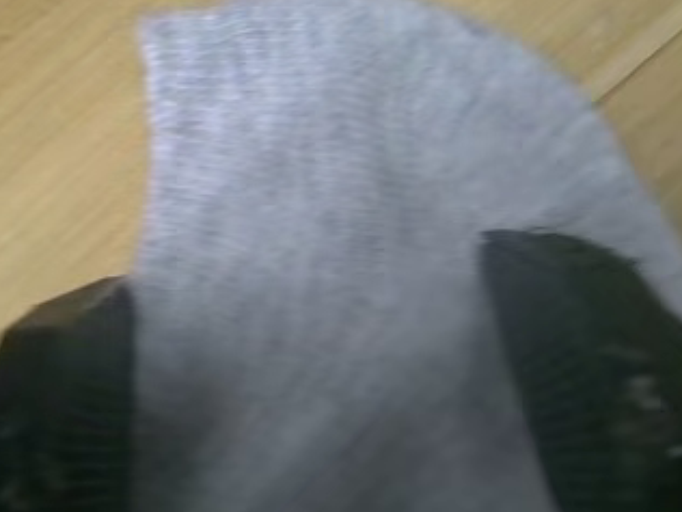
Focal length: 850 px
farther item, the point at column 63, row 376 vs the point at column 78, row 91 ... The point at column 78, row 91.
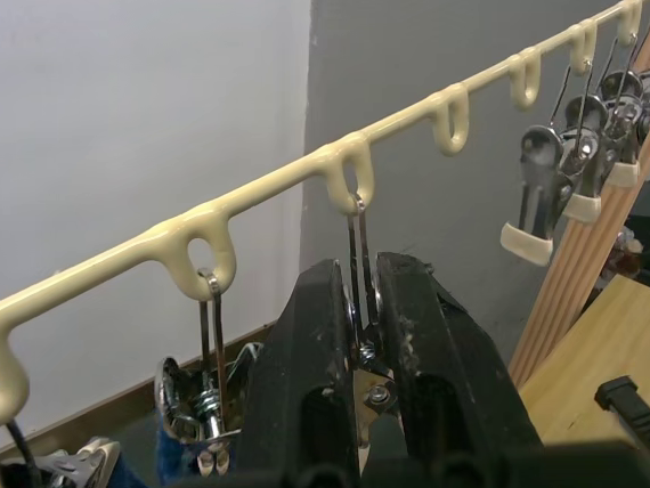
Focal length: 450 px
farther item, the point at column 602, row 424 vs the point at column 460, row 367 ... The point at column 602, row 424.
